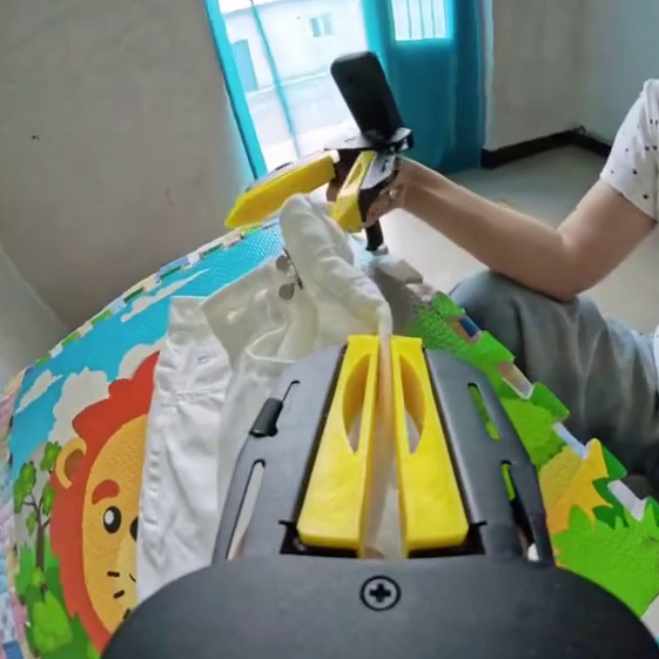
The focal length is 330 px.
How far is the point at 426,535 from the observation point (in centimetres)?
5.8

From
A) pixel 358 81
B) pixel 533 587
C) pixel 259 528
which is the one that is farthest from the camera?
pixel 358 81

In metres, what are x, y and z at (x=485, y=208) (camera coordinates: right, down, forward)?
(0.162, -0.130, 0.311)

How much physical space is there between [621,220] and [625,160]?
6.5cm

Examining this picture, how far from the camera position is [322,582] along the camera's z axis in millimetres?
48

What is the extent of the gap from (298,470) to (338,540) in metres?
0.019

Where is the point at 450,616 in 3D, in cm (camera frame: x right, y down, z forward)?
(1.7, 4.7, 3.9)

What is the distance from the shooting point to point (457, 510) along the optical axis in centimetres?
6.1

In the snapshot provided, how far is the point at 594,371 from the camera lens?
1.053 ft

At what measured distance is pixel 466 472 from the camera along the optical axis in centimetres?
6.8

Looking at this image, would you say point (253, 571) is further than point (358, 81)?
No

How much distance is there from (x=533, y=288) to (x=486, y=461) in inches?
13.22

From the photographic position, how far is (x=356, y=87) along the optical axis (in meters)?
0.239

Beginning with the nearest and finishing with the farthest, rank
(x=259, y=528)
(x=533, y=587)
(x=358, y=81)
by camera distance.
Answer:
(x=533, y=587), (x=259, y=528), (x=358, y=81)

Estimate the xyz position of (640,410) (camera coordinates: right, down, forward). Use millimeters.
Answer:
(404, 110, 301)

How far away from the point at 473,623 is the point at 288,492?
0.152 feet

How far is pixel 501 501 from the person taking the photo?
60 mm

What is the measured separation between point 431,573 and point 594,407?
42.6cm

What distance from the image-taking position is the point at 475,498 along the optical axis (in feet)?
0.203

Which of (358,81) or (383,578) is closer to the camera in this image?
(383,578)

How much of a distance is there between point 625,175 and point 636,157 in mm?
23

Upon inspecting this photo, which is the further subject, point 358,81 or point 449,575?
point 358,81

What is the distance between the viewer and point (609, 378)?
1.036 feet
